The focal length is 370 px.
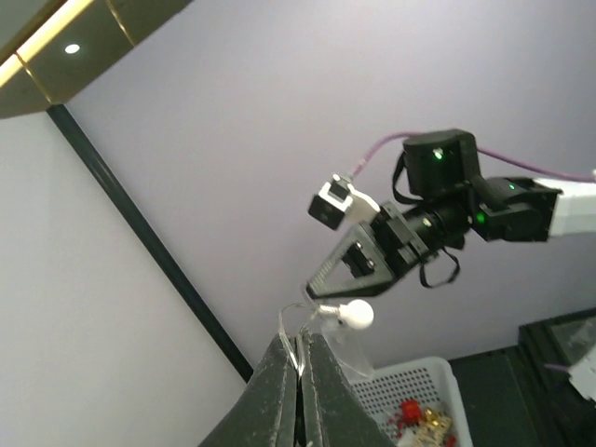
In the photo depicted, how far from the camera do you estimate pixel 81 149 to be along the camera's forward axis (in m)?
0.861

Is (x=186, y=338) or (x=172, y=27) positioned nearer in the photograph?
(x=172, y=27)

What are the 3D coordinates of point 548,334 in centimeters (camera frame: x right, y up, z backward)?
(53.6, -23.3, -77.3)

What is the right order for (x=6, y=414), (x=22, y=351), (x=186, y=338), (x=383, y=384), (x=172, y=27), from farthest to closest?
(x=186, y=338), (x=383, y=384), (x=172, y=27), (x=22, y=351), (x=6, y=414)

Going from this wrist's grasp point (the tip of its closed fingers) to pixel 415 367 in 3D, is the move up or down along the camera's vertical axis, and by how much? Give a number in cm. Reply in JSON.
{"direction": "down", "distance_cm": 26.2}

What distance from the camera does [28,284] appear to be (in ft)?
2.185

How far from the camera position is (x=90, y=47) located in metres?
2.583

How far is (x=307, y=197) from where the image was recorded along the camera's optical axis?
2.670ft

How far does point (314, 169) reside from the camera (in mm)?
783

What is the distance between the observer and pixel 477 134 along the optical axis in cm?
68.1

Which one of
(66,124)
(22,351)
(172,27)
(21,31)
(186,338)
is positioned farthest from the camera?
(21,31)

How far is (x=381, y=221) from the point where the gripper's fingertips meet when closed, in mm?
276

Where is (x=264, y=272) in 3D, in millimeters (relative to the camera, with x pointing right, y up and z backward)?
(-86, -117, -923)

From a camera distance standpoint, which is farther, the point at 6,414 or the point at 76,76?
the point at 76,76

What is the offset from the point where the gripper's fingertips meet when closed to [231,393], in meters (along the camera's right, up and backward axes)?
(-0.189, -0.433, -0.915)

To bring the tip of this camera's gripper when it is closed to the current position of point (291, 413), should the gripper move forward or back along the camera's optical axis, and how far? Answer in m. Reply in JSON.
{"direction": "back", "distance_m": 0.032}

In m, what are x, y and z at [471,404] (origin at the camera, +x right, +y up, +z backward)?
(0.351, -0.363, -0.734)

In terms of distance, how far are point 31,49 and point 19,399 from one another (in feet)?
9.855

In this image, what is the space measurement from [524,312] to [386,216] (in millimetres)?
657

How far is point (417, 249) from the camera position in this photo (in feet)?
1.098

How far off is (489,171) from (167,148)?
0.694m

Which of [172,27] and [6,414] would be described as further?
[172,27]

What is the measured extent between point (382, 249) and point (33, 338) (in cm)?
64.4

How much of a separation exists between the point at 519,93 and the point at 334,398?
74.1cm

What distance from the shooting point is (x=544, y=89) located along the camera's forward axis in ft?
2.057

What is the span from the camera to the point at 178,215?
0.916m

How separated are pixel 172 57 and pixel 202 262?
0.492 metres
